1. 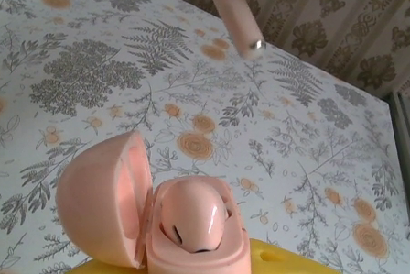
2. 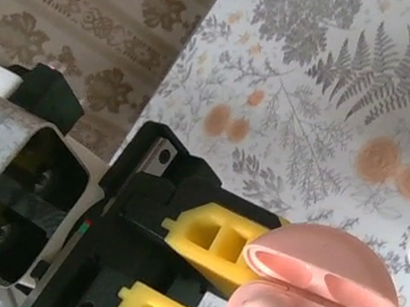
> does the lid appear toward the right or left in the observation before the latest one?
left
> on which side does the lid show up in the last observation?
right
